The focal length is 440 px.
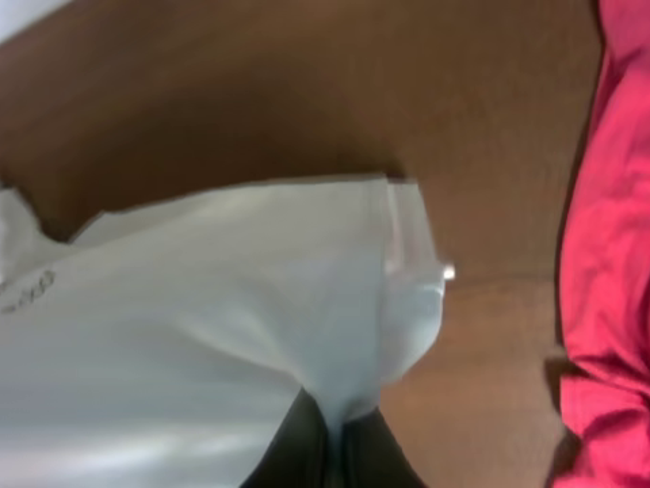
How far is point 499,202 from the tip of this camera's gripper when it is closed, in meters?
0.308

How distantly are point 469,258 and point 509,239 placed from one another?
0.036 meters

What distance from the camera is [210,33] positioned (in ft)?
1.459

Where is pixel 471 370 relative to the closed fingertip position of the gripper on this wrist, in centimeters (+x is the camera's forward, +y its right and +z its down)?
(28.0, 12.5, 7.4)

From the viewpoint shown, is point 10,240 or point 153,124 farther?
point 10,240

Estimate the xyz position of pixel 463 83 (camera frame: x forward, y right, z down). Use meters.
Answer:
(0.364, 0.116, -0.134)

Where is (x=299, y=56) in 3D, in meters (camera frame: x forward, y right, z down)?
(0.413, -0.023, -0.177)

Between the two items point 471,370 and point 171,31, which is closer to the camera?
point 471,370

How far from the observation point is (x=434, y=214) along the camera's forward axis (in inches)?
14.91

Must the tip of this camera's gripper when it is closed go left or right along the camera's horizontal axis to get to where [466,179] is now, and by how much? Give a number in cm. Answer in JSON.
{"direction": "right", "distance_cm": 11.8}

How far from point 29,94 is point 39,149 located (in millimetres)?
69

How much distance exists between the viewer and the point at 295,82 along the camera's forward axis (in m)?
0.416

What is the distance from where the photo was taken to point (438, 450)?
0.389 m

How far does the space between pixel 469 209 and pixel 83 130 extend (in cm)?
43.8

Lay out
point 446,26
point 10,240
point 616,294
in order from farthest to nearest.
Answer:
point 10,240, point 446,26, point 616,294

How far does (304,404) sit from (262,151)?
1.238ft

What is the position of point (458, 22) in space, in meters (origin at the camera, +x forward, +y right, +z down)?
(0.362, 0.112, -0.185)

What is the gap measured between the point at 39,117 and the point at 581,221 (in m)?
0.594

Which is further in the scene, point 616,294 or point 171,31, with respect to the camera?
point 171,31

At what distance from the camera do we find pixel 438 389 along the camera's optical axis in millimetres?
386

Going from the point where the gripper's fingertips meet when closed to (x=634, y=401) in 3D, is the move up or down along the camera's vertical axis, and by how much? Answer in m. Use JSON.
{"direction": "down", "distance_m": 0.080}

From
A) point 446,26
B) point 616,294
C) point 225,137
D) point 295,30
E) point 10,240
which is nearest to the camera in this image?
point 616,294

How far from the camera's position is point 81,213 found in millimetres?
517

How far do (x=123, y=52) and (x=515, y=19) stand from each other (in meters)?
0.400

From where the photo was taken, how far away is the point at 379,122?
39.0 cm

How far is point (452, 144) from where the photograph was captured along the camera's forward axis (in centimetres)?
36.9

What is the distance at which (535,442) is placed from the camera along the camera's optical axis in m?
0.361
